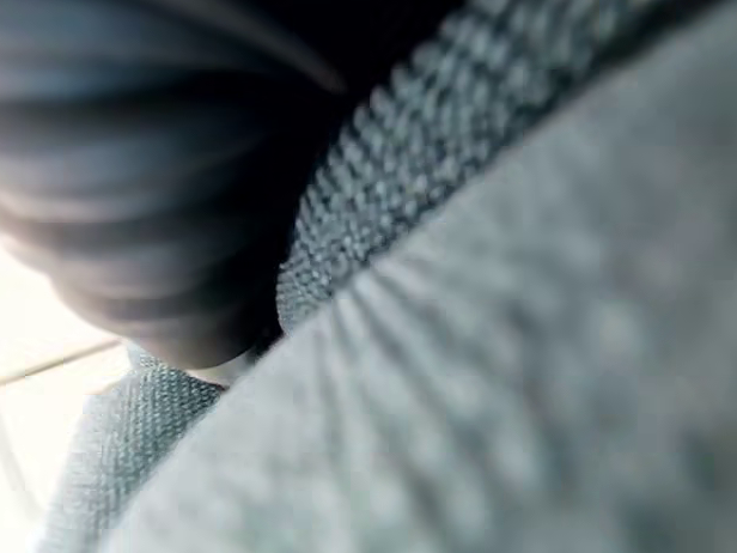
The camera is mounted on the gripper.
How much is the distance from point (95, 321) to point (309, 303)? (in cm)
3.7 centimeters
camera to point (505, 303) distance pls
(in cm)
4.3 centimeters
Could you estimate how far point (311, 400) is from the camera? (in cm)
4.4 centimeters
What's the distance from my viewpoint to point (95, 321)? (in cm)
6.1 centimeters
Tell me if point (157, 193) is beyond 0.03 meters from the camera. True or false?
true
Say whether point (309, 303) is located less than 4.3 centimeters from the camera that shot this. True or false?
false
